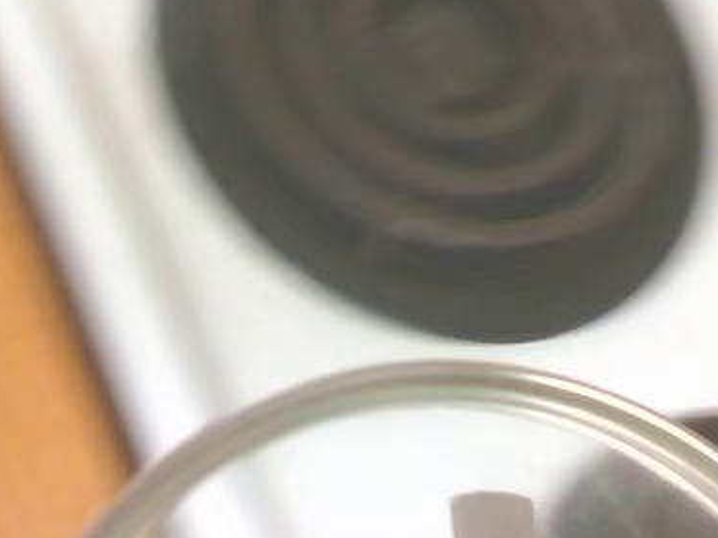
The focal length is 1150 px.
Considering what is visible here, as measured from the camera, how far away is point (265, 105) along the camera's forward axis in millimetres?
349

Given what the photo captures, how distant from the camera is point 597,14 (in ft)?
1.318

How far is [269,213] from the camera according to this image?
0.340 metres

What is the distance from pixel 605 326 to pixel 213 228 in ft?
0.411

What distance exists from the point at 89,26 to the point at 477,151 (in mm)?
124

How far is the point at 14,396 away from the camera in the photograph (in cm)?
27.6

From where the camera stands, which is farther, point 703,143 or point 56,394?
point 703,143

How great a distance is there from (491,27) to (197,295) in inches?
5.42

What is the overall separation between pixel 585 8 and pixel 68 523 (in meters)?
0.246

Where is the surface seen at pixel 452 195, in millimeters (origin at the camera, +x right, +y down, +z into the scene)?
(29, -23, 357)

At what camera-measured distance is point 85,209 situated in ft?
1.035

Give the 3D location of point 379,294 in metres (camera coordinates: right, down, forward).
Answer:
(0.006, 0.007, 0.343)

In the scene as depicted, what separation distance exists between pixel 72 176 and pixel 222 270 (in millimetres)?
49

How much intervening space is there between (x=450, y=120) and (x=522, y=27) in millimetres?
47

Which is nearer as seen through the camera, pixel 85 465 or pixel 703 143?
pixel 85 465

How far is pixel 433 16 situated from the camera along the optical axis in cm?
37.8

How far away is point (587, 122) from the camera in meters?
0.383

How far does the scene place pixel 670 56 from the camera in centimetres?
40.6

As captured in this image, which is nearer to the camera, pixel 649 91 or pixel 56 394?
pixel 56 394

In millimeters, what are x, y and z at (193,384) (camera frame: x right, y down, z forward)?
(-45, 31, 313)

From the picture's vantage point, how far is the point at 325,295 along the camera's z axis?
1.105ft
